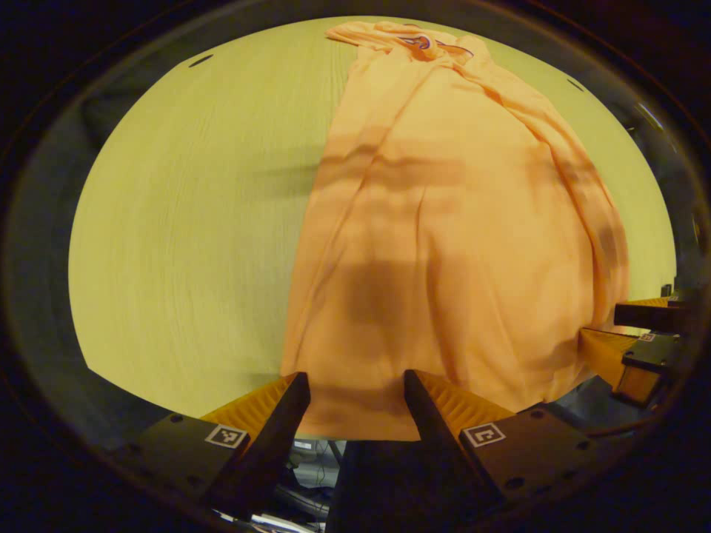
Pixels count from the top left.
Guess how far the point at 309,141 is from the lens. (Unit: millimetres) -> approximately 154 millimetres
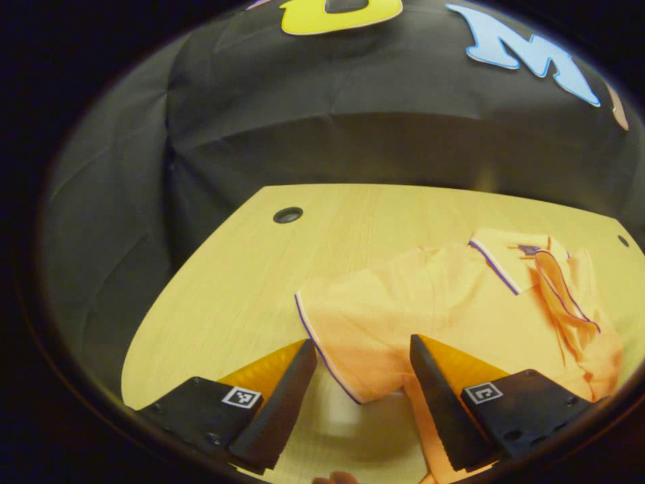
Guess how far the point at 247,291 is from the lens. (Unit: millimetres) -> approximately 253 millimetres
